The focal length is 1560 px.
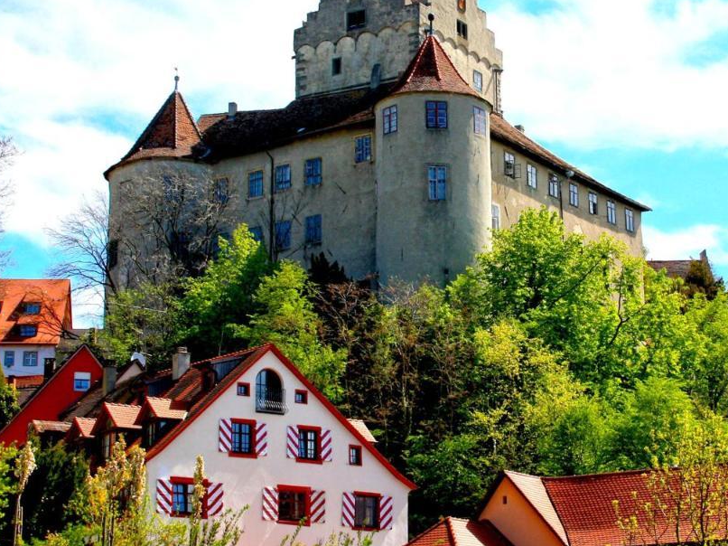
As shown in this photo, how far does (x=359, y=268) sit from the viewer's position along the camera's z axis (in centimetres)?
6479

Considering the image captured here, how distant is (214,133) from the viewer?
7497 centimetres

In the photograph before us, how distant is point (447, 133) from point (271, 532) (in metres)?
25.6

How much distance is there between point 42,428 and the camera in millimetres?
46718

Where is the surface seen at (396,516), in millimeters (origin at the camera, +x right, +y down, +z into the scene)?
(900, 6826, 43803)

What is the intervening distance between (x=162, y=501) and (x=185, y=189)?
105 ft

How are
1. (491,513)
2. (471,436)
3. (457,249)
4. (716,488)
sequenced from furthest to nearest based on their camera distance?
(457,249)
(471,436)
(491,513)
(716,488)

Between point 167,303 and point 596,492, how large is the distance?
28.3 meters

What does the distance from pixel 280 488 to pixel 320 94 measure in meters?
35.7

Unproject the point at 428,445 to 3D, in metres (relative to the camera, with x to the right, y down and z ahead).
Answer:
(2.05, 5.47, 49.64)

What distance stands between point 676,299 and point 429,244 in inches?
389

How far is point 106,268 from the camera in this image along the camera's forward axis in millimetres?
70993

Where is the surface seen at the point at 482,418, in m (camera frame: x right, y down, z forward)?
(3.72, 4.54, 48.81)

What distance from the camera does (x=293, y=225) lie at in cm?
6858

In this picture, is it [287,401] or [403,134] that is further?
[403,134]

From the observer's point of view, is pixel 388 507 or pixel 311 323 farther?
pixel 311 323

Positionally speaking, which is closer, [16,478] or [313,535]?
[16,478]

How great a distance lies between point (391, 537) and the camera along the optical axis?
1715 inches

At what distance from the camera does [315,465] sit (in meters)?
42.4

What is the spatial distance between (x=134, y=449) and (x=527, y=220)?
1210 inches

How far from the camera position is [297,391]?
42.6m

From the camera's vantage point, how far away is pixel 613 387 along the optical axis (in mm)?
52308

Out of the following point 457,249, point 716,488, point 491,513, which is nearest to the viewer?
point 716,488
